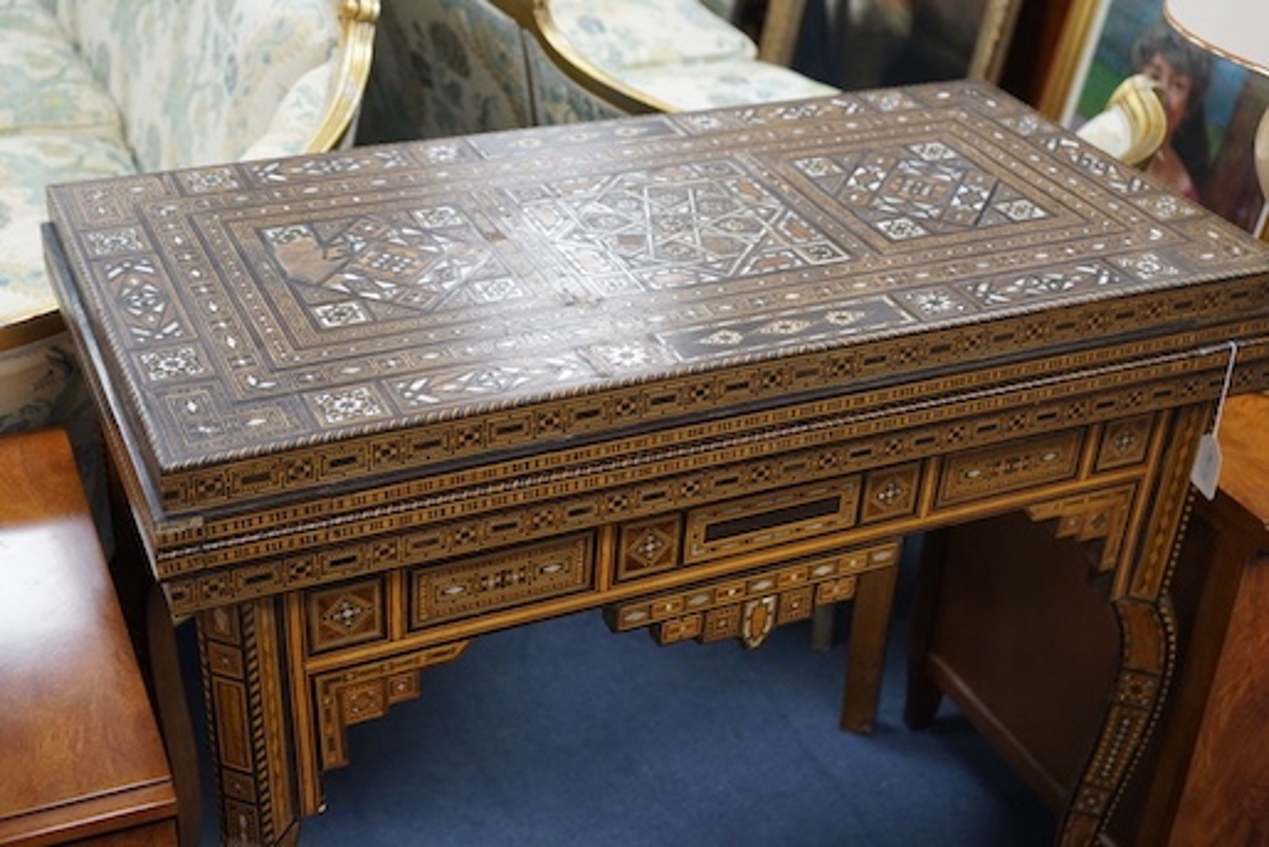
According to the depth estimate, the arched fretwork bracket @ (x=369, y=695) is 1.95 m from the camera.
